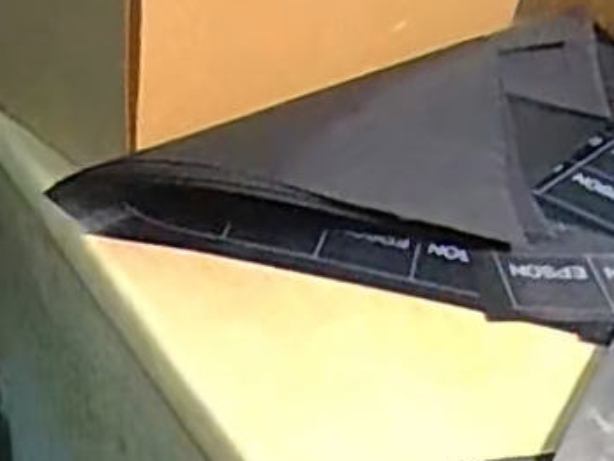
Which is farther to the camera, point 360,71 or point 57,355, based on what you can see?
point 57,355

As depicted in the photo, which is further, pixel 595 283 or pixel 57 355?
pixel 57 355

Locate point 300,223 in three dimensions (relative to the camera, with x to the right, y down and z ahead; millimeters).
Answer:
(-3, -3, 444)

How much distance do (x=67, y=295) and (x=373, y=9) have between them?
327 mm

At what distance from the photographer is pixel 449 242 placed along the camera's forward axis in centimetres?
45.7

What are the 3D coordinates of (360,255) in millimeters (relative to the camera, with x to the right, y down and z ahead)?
(22, 11, 455)

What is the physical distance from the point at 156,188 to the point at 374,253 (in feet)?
0.32

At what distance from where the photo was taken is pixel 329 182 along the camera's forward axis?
0.44m

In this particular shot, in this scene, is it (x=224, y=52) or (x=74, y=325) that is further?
(x=74, y=325)

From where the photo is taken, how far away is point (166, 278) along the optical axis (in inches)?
17.13

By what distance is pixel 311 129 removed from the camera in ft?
1.52

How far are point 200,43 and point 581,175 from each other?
0.635 ft

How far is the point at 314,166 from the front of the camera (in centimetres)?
44.2

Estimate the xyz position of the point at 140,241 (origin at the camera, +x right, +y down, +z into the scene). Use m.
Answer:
(-0.070, 0.004, 0.443)

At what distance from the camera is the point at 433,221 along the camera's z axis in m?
0.45

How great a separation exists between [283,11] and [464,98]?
0.10 m

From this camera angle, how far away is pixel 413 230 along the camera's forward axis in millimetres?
453

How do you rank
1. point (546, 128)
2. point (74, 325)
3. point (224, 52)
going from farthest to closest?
point (74, 325) → point (546, 128) → point (224, 52)

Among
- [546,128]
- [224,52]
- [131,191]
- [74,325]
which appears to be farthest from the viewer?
[74,325]

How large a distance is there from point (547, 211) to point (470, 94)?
2.63 inches

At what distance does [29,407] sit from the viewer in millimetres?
759

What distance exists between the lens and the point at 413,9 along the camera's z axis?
521 mm

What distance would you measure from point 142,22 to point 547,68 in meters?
0.23
